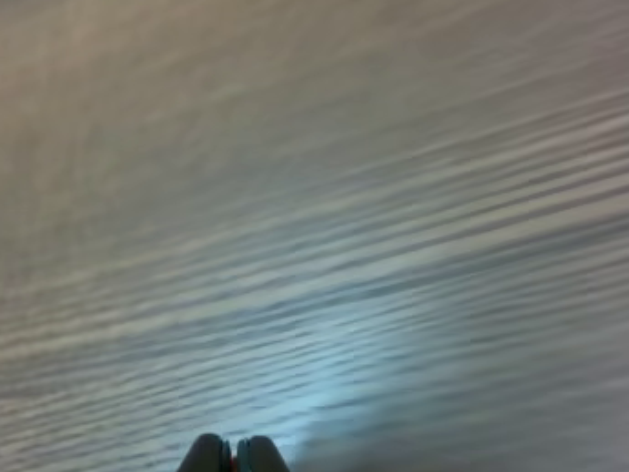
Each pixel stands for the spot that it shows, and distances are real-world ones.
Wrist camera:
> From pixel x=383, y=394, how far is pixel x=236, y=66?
Approx. 12.7 centimetres.
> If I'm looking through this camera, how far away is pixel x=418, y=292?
Approx. 18.4 centimetres.
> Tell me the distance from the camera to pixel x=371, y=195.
Approx. 19.7 centimetres.
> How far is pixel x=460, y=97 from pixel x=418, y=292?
Approx. 6.9 centimetres.
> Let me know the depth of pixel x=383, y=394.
Approx. 17.5 centimetres.
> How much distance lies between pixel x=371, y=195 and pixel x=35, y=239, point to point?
Approx. 11.9 centimetres.
